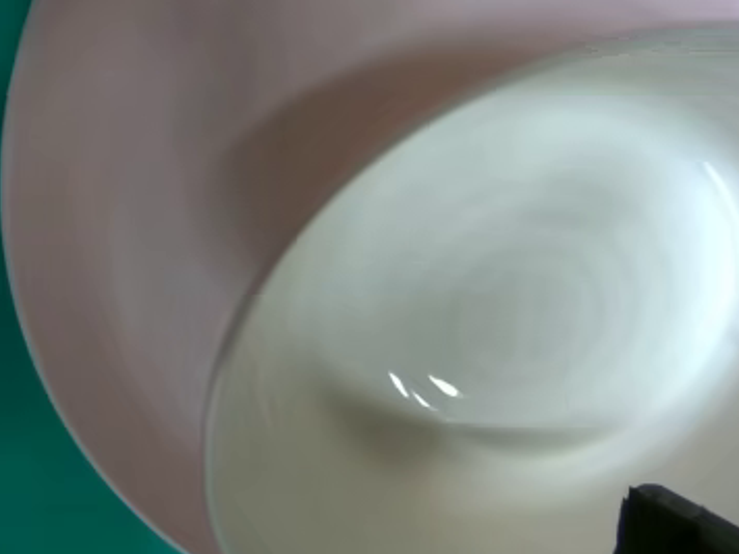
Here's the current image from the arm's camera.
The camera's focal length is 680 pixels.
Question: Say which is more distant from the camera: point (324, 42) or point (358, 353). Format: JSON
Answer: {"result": "point (358, 353)"}

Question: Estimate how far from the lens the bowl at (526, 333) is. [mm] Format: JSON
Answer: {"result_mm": 146}

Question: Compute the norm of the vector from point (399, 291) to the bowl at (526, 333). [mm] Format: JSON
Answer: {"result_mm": 29}

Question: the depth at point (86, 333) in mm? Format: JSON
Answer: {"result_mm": 126}

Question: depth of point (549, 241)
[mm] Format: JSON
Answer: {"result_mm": 138}

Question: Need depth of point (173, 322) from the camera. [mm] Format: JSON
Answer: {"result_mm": 135}

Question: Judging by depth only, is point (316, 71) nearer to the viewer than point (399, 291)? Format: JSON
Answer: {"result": true}

